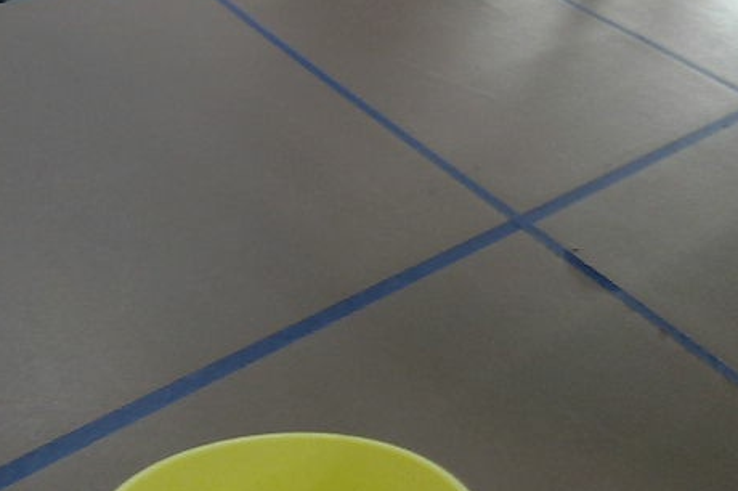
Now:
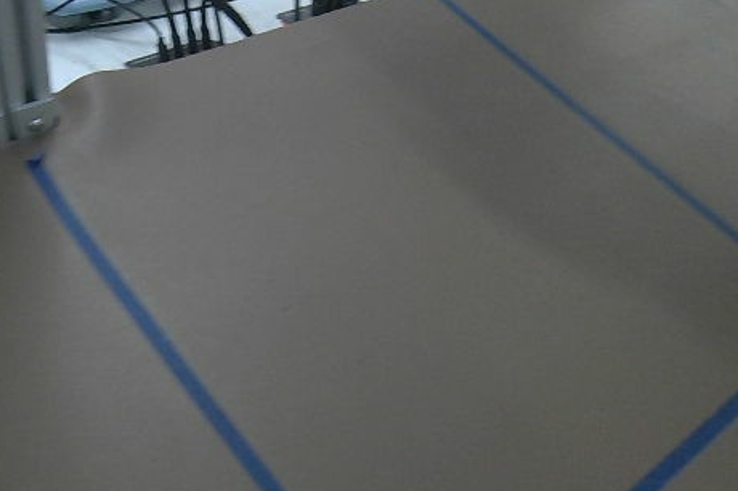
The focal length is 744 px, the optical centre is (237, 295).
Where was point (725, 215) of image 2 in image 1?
[263, 197]
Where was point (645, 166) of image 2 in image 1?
[191, 164]
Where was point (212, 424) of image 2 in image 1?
out of view
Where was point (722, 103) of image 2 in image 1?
[280, 117]
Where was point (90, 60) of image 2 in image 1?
out of view
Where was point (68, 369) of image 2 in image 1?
out of view
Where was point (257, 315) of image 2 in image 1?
out of view
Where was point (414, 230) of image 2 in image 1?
out of view
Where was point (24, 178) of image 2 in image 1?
out of view
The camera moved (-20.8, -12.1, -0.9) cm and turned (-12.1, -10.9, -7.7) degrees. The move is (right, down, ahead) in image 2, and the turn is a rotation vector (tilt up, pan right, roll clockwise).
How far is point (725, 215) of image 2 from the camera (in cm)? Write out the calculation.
Same point in image 1: (263, 197)
Lens distortion: small
Corrected for the turn = (263, 197) rotated by (12.1, 10.9, 7.7) degrees = (438, 40)
Parallax in x = 438 - 725 = -287 px
Pixels from centre = 438 - 237 = 201 px
Depth = (focal length * move right - pixels from centre * move ahead) / parallax = (744 * (-20.8) - 201 * (-0.9)) / (-287) = (-15475.2 - (-180.9)) / (-287) = -15294.3 / (-287) = 53.3 cm
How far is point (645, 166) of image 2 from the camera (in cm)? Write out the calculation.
Same point in image 1: (191, 164)
Lens distortion: small
Corrected for the turn = (191, 164) rotated by (12.1, 10.9, 7.7) degrees = (365, -4)
Parallax in x = 365 - 645 = -280 px
Pixels from centre = 365 - 237 = 128 px
Depth = (focal length * move right - pixels from centre * move ahead) / parallax = (744 * (-20.8) - 128 * (-0.9)) / (-280) = (-15475.2 - (-115.2)) / (-280) = -15360 / (-280) = 54.9 cm
